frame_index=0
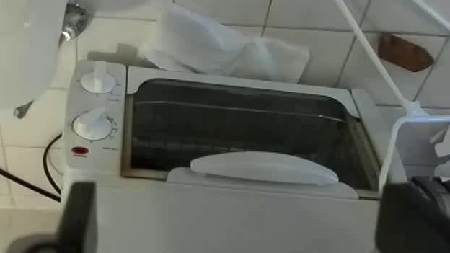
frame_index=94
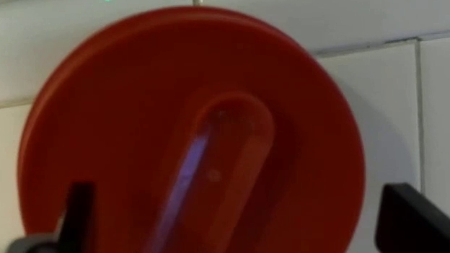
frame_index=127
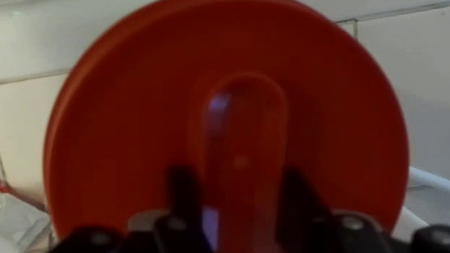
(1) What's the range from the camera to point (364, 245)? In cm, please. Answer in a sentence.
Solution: Point (364, 245) appears at a camera distance of 12 cm.
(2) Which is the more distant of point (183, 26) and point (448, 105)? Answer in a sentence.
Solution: Between point (183, 26) and point (448, 105), the object deeper in the scene is point (448, 105).
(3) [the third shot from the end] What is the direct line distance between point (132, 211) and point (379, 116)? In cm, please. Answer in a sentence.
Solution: The segment joining point (132, 211) and point (379, 116) has a length of 31 cm.
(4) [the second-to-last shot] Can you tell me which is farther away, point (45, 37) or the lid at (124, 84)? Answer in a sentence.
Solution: Of point (45, 37) and the lid at (124, 84), the camera is farther from point (45, 37).
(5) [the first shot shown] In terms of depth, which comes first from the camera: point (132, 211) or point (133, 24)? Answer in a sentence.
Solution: Checking point (132, 211) against point (133, 24), the one with less depth is point (132, 211).
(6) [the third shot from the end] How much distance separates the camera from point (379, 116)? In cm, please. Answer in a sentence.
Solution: Seen from the camera, point (379, 116) lies at a depth of 66 cm.
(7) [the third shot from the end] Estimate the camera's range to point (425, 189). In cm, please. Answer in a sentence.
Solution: The estimated depth of point (425, 189) from the camera is 82 cm.
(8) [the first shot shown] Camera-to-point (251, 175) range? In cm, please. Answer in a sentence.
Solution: The distance from the camera to point (251, 175) is 52 cm.
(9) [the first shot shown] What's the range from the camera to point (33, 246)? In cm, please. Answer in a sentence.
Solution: From where the picture was taken, point (33, 246) is about 11 cm away.
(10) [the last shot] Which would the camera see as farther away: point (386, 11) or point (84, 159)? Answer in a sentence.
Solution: Checking point (386, 11) against point (84, 159), the farther from the camera turns out to be point (386, 11).
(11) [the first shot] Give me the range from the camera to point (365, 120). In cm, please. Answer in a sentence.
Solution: Along the camera's viewing axis, point (365, 120) is 65 cm out.
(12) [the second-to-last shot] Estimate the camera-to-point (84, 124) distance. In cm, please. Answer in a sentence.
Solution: The distance between the lens and point (84, 124) is 16 cm.
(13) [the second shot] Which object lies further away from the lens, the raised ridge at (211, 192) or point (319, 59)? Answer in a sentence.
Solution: Measured from the camera, the farther of the raised ridge at (211, 192) and point (319, 59) is point (319, 59).
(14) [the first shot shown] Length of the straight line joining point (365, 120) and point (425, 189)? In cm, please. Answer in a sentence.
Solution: Point (425, 189) lies at a distance from point (365, 120) of about 24 cm.
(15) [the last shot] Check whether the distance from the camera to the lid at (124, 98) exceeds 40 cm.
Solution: no
